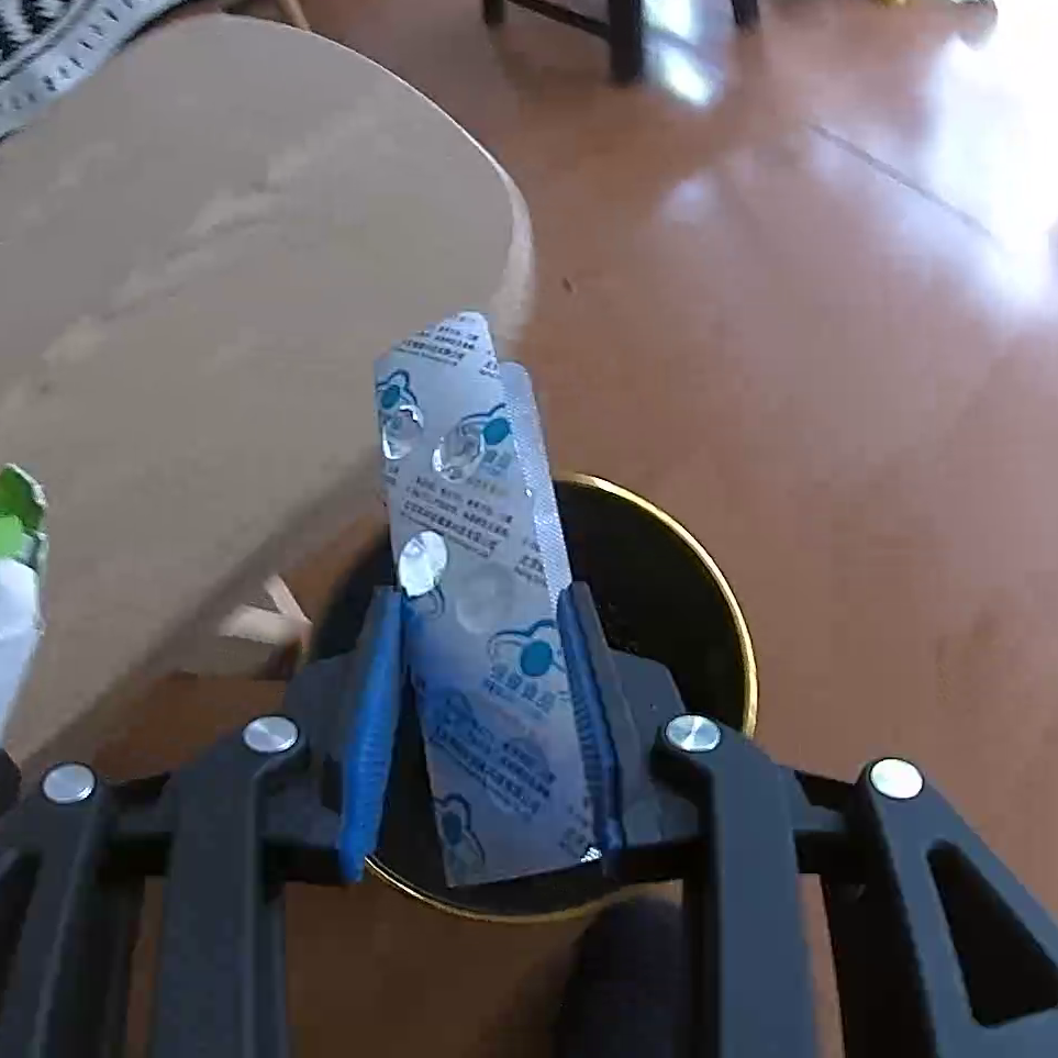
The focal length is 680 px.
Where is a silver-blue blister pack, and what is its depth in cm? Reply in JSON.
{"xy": [491, 648], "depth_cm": 10.2}
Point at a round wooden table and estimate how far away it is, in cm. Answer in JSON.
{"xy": [129, 297], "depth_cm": 25.2}
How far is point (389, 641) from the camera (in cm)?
10.1
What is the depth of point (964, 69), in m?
0.84
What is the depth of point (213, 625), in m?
0.18
